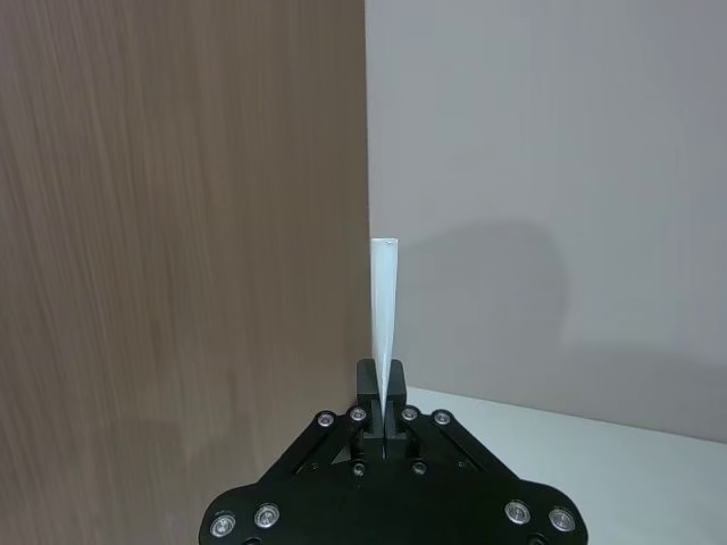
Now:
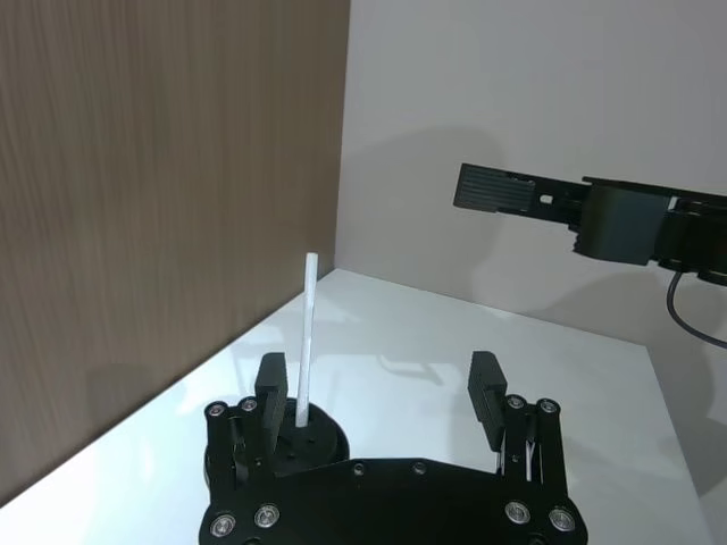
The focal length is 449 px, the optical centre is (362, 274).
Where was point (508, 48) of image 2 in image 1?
[554, 140]
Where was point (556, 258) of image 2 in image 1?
[640, 357]
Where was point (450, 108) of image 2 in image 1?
[496, 207]
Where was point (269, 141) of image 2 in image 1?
[306, 275]
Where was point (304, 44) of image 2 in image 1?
[334, 165]
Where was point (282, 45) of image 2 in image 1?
[312, 173]
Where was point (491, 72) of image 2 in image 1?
[538, 166]
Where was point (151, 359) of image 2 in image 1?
out of view
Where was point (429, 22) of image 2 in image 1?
[463, 122]
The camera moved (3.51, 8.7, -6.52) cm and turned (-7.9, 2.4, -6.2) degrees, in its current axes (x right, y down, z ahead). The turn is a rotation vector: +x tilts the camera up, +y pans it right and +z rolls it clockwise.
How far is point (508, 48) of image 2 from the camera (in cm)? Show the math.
Same point in image 1: (554, 140)
Lens distortion: small
Without the rotation = (554, 140) rotated by (7.9, -2.4, 6.2) degrees = (558, 94)
Parallax in x = 558 − 508 = 50 px
Pixels from centre = 558 − 362 = 196 px
Depth = (focal length × move right − pixels from centre × move ahead) ÷ parallax = (449 × 3.51 − 196 × (-6.52)) ÷ 50 = (1575.99 − (-1277.92)) ÷ 50 = 2853.91 ÷ 50 = 57.1 cm
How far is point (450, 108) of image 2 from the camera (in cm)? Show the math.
Same point in image 1: (496, 207)
Lens distortion: small
Without the rotation = (496, 207) rotated by (7.9, -2.4, 6.2) degrees = (489, 158)
Parallax in y = 158 − 108 = 50 px
Pixels from centre = 158 − 274 = -116 px
Depth = (focal length × move down − pixels from centre × move ahead) ÷ parallax = (449 × 8.7 − (-116) × (-6.52)) ÷ 50 = (3906.3 − 756.32) ÷ 50 = 3149.98 ÷ 50 = 63.0 cm
